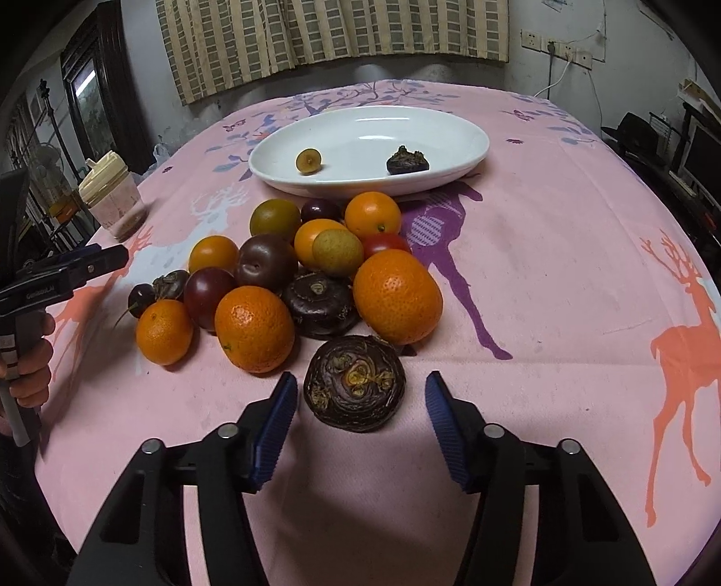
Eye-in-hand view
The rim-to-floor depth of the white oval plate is 3.0 centimetres.
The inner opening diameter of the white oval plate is 24.7 centimetres.
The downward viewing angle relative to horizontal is 49 degrees.
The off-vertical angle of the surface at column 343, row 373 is 82 degrees.
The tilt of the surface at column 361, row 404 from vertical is 60 degrees.
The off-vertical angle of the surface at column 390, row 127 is 75 degrees.
